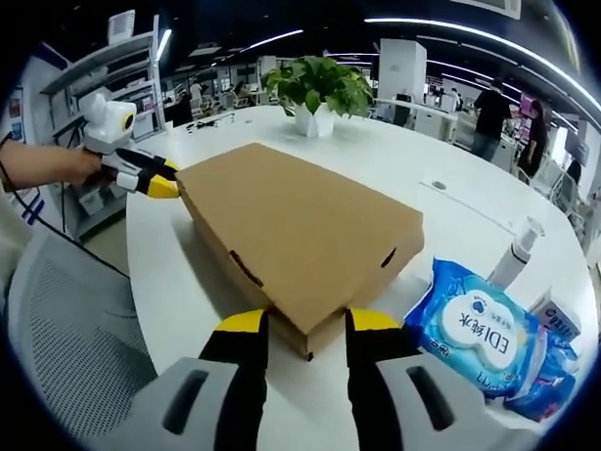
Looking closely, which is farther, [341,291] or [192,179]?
[192,179]

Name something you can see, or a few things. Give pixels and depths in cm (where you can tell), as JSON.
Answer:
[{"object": "table", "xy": [403, 171], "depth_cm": 45.9}, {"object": "grey mesh chair", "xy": [70, 333]}, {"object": "small tissue pack", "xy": [558, 321]}, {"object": "clear pump bottle", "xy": [515, 252]}, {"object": "box", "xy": [305, 235], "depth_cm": 14.9}]

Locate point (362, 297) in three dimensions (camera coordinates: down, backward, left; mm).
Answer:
(47, -123, -40)

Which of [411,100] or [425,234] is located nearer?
[425,234]

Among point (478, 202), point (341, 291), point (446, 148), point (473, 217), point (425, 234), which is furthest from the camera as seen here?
point (446, 148)

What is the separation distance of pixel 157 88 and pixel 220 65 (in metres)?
5.192

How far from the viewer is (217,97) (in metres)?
4.844

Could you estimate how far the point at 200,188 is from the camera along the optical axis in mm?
218

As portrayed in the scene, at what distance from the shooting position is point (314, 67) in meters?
0.462

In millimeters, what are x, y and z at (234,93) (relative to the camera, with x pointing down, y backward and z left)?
(-3549, -4531, 1809)

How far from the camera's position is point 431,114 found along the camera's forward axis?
2158mm

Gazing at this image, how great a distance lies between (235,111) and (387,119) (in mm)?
3554

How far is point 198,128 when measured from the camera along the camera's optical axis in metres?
1.014

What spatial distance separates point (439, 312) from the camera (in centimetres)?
15.1

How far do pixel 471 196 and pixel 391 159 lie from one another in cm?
24.7

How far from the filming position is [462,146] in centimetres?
204.2

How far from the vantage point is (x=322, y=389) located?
135 mm

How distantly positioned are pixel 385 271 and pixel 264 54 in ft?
24.017
